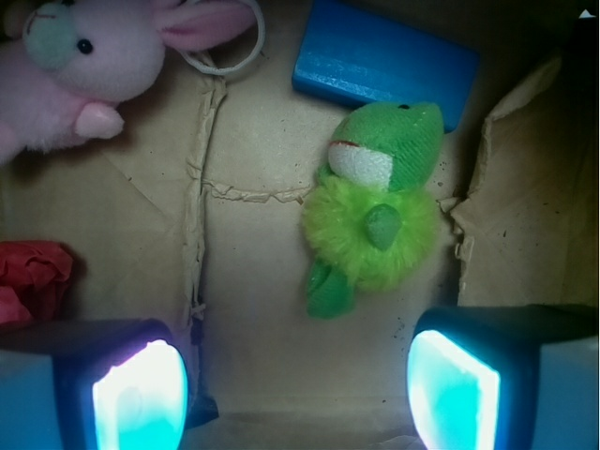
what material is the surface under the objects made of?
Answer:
cardboard
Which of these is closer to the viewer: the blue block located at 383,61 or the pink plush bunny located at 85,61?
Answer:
the pink plush bunny
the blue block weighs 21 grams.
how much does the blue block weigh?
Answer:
the blue block weighs 21 grams.
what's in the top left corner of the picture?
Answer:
a pink plush bunny
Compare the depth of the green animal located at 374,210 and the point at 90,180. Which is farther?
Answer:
the point at 90,180
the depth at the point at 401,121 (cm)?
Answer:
8.8 cm
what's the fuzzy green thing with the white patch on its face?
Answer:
it's a green plush toy animal.
